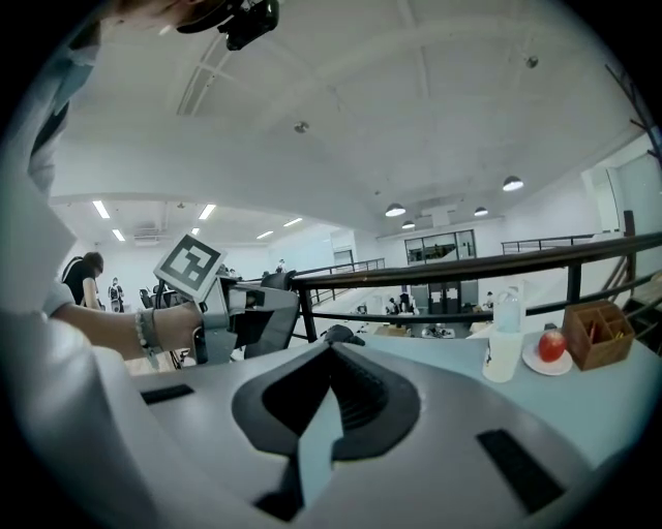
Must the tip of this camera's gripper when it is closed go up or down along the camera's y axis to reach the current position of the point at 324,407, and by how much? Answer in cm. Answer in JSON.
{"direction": "down", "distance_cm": 28.1}

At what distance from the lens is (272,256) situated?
6.621 meters

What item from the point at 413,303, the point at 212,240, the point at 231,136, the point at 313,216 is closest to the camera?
the point at 231,136

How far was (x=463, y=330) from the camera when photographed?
434.2 cm

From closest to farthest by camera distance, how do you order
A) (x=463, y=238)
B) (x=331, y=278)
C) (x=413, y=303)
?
(x=331, y=278) → (x=463, y=238) → (x=413, y=303)

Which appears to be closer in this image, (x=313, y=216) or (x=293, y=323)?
(x=293, y=323)

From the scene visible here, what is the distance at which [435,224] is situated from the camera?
5.356 m

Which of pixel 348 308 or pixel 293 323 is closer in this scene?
pixel 293 323

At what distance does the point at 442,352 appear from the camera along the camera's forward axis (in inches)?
15.34

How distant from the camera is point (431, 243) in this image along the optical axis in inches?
232.65

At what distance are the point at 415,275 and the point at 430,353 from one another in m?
0.295

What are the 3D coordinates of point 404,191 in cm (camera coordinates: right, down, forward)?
(240.8, -252.0, 470.6)

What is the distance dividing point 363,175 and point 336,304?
3.459 metres

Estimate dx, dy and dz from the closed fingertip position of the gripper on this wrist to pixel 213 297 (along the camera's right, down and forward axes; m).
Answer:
(-0.122, -0.019, 0.035)

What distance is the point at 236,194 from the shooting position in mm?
1930

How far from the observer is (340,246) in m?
5.976

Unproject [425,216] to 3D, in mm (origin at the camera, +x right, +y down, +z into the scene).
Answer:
(3766, -2034, 5686)

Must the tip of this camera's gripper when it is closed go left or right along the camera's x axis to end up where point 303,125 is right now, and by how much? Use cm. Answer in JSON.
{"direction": "left", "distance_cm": 38.8}

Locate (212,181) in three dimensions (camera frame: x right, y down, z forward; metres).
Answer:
(-1.631, -1.141, 1.626)

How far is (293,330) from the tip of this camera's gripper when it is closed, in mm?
667

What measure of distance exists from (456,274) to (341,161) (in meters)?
3.668

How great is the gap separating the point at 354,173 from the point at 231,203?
120.89 inches

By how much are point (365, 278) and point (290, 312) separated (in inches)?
16.11

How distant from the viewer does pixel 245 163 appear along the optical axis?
197.1 centimetres

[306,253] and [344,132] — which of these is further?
[306,253]

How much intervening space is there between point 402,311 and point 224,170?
27.682ft

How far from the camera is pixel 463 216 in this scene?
516.7 centimetres
